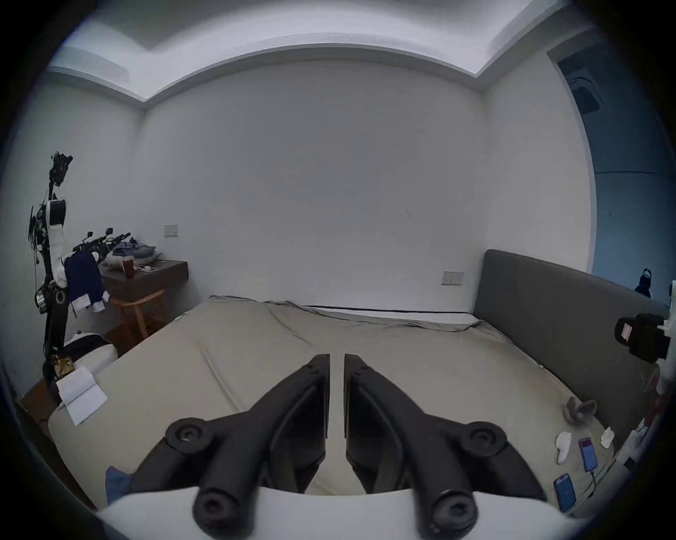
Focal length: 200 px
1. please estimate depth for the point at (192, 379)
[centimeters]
around 52.9 centimeters
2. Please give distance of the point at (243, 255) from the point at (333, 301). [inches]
around 27.7 inches
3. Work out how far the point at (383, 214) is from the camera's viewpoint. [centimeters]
around 120.5 centimeters
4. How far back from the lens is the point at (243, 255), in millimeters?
around 1284 millimeters
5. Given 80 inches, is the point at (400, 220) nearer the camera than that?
yep
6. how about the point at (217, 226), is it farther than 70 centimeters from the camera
yep
